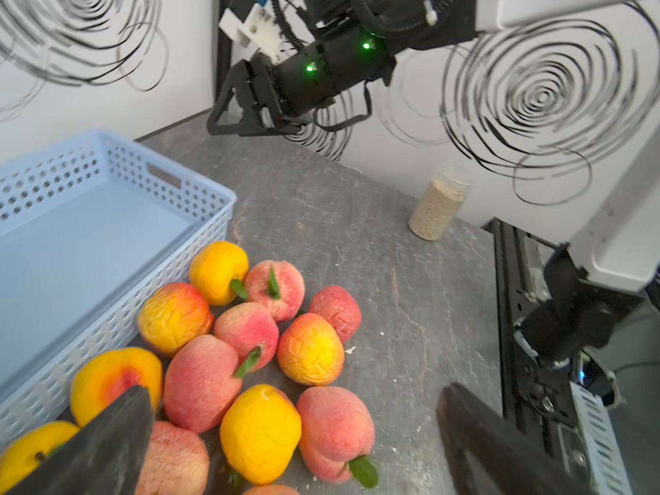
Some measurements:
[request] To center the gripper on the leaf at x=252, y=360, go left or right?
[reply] Left
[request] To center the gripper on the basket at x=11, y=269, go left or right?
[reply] Left
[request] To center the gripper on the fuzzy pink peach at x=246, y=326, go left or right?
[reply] Left
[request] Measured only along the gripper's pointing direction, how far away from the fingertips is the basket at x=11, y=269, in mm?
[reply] Roughly 240 millimetres
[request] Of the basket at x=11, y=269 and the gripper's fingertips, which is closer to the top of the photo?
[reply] The basket at x=11, y=269
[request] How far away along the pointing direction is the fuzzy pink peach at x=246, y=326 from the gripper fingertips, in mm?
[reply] Roughly 167 millimetres
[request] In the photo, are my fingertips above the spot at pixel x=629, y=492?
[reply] Yes
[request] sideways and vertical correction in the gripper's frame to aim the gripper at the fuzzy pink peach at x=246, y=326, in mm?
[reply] Left: 47 millimetres, down: 136 millimetres
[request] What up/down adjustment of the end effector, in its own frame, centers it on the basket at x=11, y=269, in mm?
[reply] Down: 122 millimetres
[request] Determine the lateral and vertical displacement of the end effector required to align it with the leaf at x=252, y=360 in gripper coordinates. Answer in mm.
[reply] Left: 40 millimetres, down: 160 millimetres
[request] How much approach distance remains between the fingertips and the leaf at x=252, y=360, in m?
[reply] Roughly 0.149 metres
